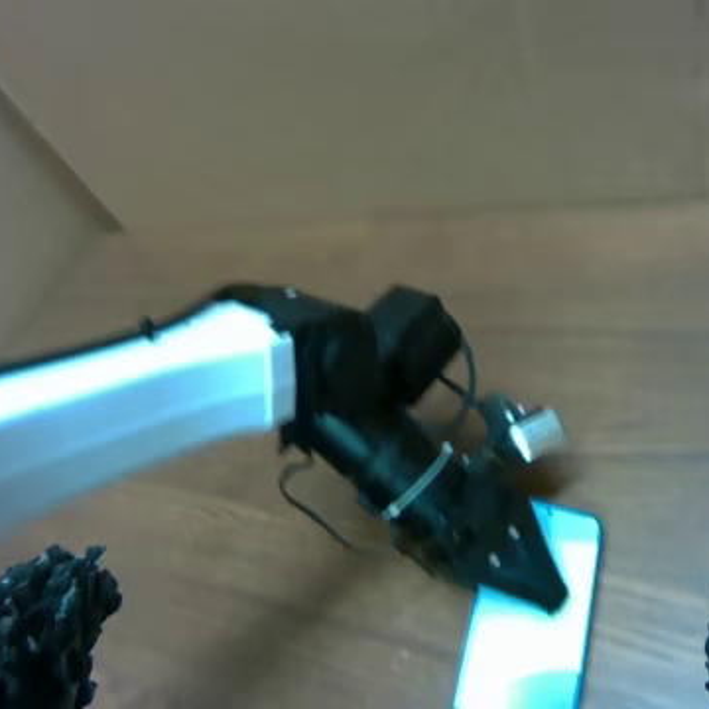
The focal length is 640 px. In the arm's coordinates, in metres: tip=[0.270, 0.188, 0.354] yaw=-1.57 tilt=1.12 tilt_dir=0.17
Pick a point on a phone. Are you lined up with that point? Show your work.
Phone: pixel (524, 658)
Where the gripper would land if it went straight down: below the picture
Gap right in the picture ~ -0.056 m
Gap up in the picture ~ 0.068 m
Picture right, in the arm's axes = (cos(yaw), sin(yaw)) = (cos(-1.57), sin(-1.57)) = (0.001, -1.000)
Picture up, in the arm's axes = (-sin(yaw), cos(yaw)) = (1.000, 0.001)
Move = gap right * picture right + gap up * picture up = -0.056 * (0.001, -1.000) + 0.068 * (1.000, 0.001) = (0.068, 0.056) m
Target = tip + move = (0.270, 0.188) + (0.068, 0.056) = (0.338, 0.244) m
Distance to move = sqrt(0.068**2 + 0.056**2) = 0.088 m
Lined up (within 0.02 m)? 0.088 >= 0.02, so no
